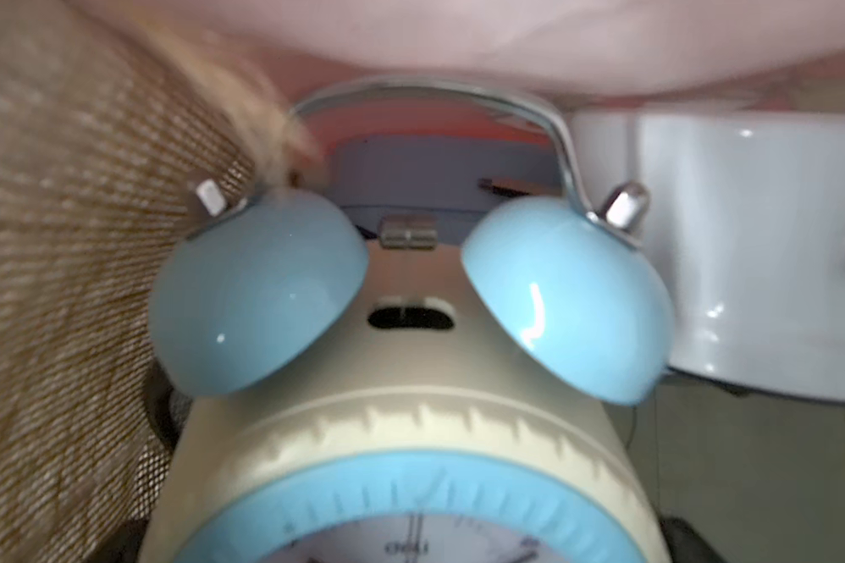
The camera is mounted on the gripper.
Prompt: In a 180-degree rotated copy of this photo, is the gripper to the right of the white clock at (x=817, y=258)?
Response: Yes

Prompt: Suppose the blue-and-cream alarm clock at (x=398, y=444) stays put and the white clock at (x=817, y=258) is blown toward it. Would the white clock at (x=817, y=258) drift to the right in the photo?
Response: No

